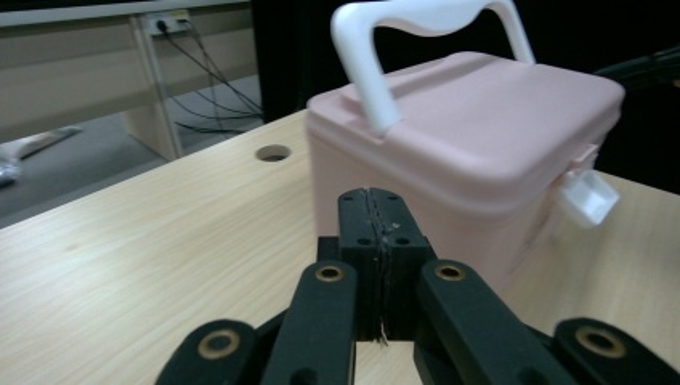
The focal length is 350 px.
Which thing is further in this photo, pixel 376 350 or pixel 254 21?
pixel 254 21

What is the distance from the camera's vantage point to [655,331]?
26.3 cm

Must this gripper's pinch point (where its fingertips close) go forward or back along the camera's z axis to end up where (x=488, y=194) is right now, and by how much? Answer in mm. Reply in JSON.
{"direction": "forward", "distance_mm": 55}

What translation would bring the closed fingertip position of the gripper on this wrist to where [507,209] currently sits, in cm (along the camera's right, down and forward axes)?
(7.4, 0.1, 6.0)

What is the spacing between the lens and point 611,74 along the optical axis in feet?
1.029

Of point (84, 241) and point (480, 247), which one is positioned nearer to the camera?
point (480, 247)

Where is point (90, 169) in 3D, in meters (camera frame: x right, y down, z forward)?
(-1.173, -0.110, 1.624)

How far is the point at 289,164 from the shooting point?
46.4 cm

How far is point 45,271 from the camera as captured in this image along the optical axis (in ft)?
1.005

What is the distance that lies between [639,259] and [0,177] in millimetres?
2125

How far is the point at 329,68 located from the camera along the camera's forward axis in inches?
57.95

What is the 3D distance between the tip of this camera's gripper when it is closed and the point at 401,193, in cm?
9.2

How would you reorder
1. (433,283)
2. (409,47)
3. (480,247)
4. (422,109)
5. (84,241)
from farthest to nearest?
1. (409,47)
2. (84,241)
3. (422,109)
4. (480,247)
5. (433,283)

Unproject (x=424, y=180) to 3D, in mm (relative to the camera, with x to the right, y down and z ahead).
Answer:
(45, -7, 187)

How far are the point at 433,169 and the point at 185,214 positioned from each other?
29.3cm

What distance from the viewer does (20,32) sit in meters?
1.103

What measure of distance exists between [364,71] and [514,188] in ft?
0.325

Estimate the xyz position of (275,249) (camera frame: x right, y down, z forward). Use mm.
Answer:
(-62, 54, 332)

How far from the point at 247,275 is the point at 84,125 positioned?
2.254 m

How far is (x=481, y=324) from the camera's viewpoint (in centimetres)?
5.5

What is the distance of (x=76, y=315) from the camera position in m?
0.270

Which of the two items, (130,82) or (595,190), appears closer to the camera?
(595,190)

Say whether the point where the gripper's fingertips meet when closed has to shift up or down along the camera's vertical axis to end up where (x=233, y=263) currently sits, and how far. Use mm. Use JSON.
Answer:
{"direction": "down", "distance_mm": 57}

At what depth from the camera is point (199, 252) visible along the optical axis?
328 millimetres

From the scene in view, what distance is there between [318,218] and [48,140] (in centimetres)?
221.6

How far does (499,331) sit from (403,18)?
208mm

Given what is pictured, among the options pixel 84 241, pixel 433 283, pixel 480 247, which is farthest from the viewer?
pixel 84 241
